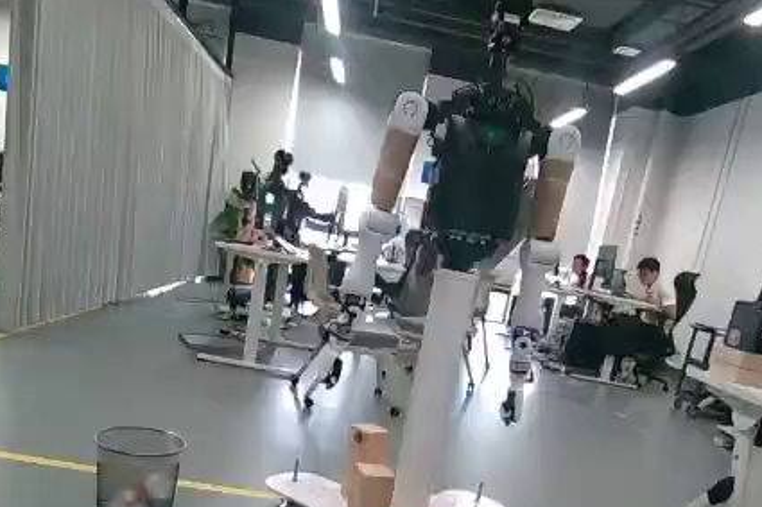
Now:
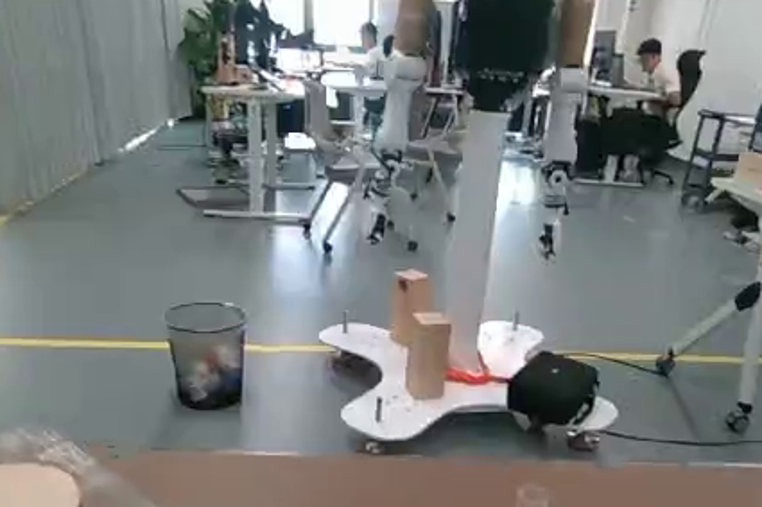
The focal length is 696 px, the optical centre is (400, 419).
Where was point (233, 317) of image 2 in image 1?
[170, 446]
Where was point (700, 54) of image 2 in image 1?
[695, 276]
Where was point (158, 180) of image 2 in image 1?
[165, 323]
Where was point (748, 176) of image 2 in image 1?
[722, 369]
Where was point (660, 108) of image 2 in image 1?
[657, 318]
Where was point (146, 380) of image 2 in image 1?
[70, 502]
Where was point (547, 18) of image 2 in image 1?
[518, 188]
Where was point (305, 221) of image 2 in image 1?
[294, 376]
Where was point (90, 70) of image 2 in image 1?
[123, 222]
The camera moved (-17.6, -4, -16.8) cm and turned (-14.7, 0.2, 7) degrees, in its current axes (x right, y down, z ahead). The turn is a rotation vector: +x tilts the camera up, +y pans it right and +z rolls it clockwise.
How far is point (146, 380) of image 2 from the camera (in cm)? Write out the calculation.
In image 1: (70, 502)
Lens distortion: small
Corrected for the turn = (70, 502) rotated by (14.7, -0.2, -7) degrees = (70, 363)
Shift in x = 70 - 146 = -76 px
Pixels from centre = 70 - 400 = -330 px
Depth = (focal length · move right - pixels from centre · move ahead) / shift = (696 · (-17.6) - (-330) · (-16.8)) / (-76) = (-12249.6 - 5544) / (-76) = -17793.6 / (-76) = 234.1 cm
